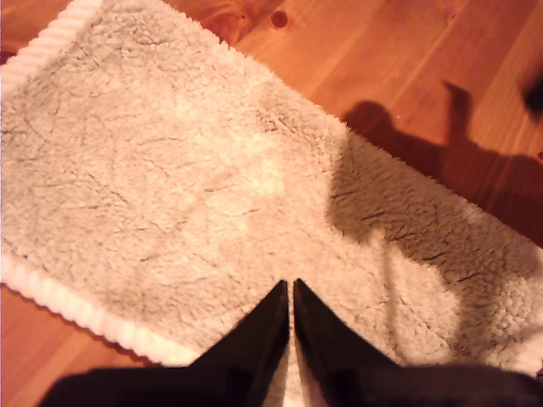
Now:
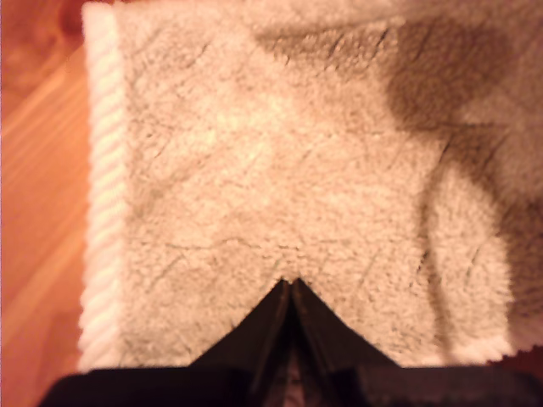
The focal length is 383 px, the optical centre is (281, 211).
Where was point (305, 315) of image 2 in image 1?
on the gripper
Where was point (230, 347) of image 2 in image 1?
on the gripper
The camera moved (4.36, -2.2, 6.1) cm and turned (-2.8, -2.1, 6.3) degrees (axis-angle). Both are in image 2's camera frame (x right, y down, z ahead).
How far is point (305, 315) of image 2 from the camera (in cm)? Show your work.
In image 1: it moves with the camera, so can't triangulate
Depth: about 10.3 cm
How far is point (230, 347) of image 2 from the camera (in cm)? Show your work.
In image 1: it moves with the camera, so can't triangulate
Depth: about 8.7 cm
